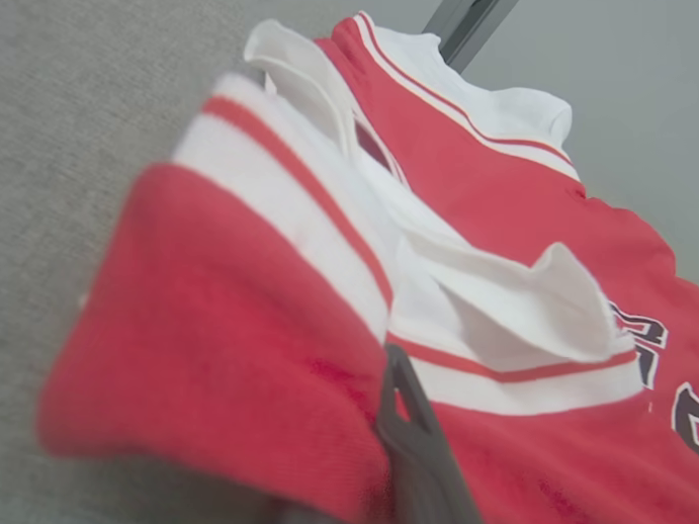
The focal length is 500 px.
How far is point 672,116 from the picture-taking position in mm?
634

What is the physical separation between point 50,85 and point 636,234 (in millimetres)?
274

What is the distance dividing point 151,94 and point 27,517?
0.122m

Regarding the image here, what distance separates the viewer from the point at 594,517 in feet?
0.402

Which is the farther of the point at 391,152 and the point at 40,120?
the point at 391,152

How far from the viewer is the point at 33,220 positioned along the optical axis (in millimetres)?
117

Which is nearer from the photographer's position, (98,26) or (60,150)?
(60,150)

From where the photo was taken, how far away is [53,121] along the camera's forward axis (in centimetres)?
13.5

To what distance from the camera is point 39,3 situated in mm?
161

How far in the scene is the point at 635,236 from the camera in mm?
267

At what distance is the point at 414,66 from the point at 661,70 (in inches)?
19.63

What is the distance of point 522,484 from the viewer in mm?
117

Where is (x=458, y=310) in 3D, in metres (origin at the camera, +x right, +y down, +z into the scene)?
(0.028, 0.013, 0.127)

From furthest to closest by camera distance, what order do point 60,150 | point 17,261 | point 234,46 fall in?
1. point 234,46
2. point 60,150
3. point 17,261

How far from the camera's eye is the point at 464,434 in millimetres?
114

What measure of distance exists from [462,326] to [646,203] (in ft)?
2.372

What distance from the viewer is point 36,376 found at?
99 mm

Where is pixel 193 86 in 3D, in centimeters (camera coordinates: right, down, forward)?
(-5.3, -5.9, 17.4)

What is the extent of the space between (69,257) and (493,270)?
0.104m

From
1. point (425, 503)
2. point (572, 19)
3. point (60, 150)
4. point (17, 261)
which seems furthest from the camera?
point (572, 19)

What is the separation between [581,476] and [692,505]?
48 mm

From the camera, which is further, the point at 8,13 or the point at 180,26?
the point at 180,26

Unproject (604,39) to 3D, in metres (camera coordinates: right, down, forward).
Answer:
(0.302, -0.264, 0.593)
